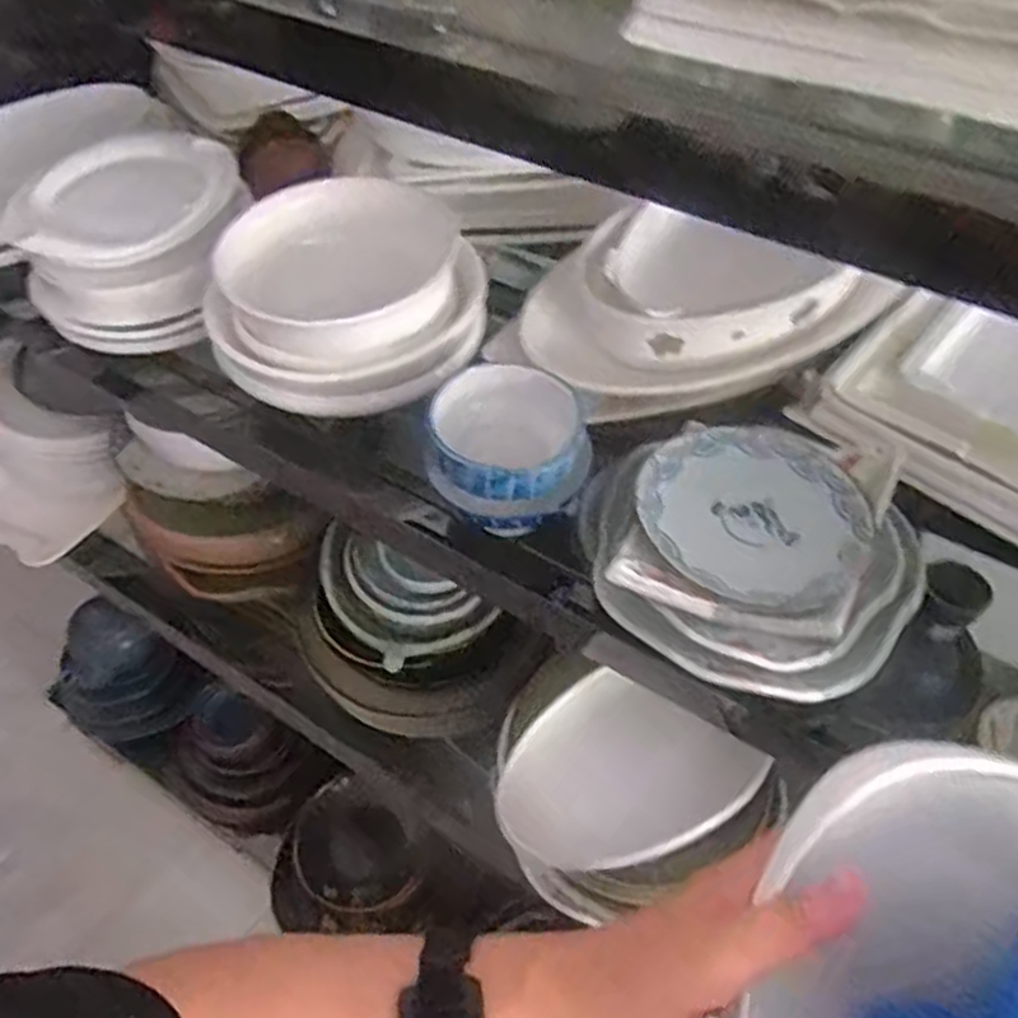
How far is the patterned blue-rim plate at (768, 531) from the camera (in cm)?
64.8
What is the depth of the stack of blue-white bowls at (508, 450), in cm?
66.8
